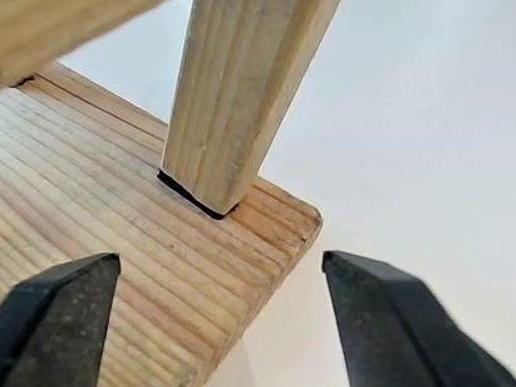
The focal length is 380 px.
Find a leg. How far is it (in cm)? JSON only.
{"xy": [260, 18], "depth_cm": 10.8}
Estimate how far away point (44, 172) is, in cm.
17.8
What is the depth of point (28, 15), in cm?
5.9
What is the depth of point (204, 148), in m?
0.148
